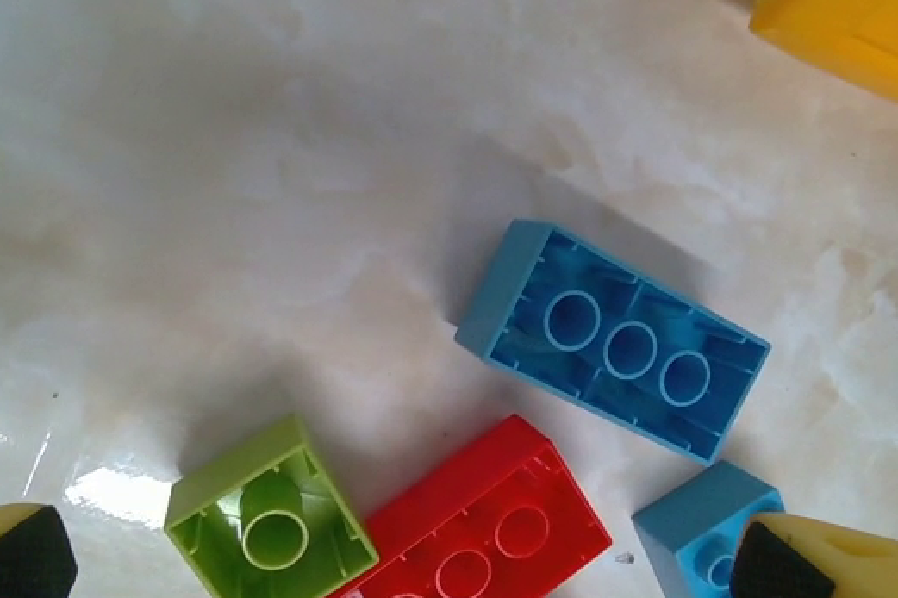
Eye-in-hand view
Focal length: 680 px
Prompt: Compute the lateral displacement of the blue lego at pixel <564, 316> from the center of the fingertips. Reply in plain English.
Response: For the blue lego at pixel <564, 316>: 36 mm to the right.

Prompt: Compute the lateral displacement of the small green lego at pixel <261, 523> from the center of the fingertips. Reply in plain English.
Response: For the small green lego at pixel <261, 523>: 29 mm to the left.

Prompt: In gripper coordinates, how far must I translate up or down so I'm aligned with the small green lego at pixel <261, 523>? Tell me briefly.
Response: It's 35 mm down.

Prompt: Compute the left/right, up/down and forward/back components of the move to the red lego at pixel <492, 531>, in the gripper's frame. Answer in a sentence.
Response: It's 20 mm to the right, 39 mm down and 41 mm forward.

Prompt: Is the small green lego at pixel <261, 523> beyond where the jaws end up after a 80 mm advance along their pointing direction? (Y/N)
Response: N

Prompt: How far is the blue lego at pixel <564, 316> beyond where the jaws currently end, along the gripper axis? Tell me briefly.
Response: Roughly 63 mm ahead of the tips.

